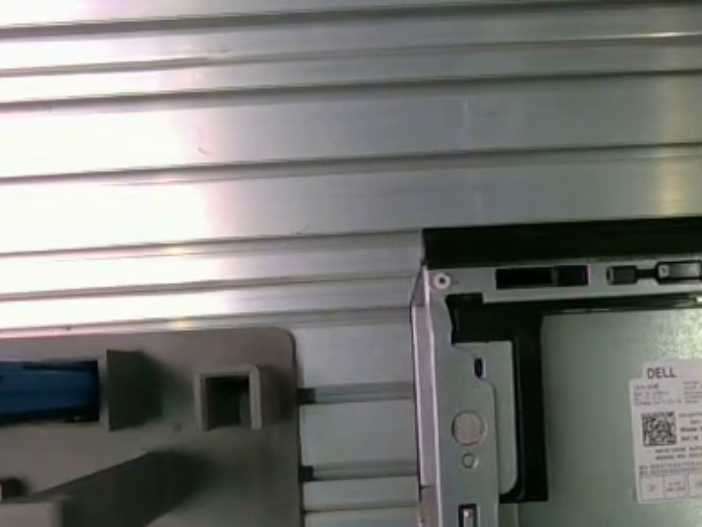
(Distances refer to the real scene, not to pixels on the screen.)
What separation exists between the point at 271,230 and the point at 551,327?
0.203m

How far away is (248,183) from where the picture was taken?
0.385m

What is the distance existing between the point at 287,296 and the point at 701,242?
0.730 ft

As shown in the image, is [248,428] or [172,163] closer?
[248,428]

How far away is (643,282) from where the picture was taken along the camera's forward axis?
0.200m

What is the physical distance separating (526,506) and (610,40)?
10.89 inches

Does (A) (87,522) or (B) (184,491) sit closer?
(A) (87,522)

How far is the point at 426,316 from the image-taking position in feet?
0.662

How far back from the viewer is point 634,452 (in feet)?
0.663

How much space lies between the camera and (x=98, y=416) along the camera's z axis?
331mm

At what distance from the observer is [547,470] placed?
20.2 cm

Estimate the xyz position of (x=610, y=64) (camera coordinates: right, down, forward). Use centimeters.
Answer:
(13.9, -10.6, 38.1)

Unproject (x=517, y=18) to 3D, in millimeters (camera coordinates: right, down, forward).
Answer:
(89, -129, 387)

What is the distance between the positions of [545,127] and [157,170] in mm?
205

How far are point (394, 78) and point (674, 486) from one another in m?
0.259

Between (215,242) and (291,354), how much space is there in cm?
7.1

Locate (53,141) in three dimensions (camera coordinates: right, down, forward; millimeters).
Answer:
(-155, -63, 395)

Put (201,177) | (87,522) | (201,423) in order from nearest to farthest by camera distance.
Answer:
(87,522), (201,423), (201,177)

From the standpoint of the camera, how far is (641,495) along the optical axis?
20.0cm

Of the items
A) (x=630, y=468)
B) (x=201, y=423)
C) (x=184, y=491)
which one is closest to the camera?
(x=630, y=468)

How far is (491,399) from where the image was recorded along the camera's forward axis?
7.62 inches

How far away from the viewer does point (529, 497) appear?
0.192 m

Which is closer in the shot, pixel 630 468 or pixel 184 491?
pixel 630 468
